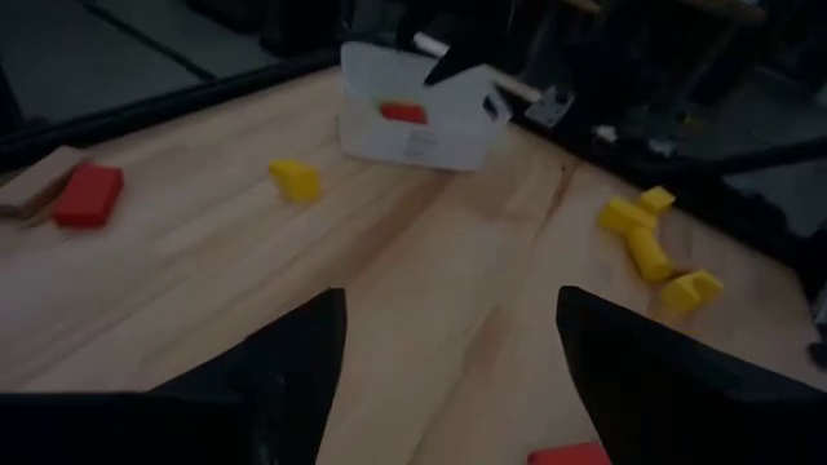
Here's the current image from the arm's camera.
[request] How far apart sideways are the gripper tips and the red block at pixel (84, 204), and in what direction? A rough figure will do.
[reply] It comes to 266 mm left.
[request] Robot self-check: advance 400 mm in gripper direction; still short of the red block at pixel (84, 204)? Write 1 for yes and 0 for no.
[reply] 0
